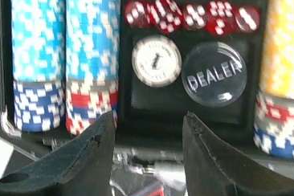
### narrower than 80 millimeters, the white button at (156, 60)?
Yes.

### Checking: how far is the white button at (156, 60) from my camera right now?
0.253 meters.

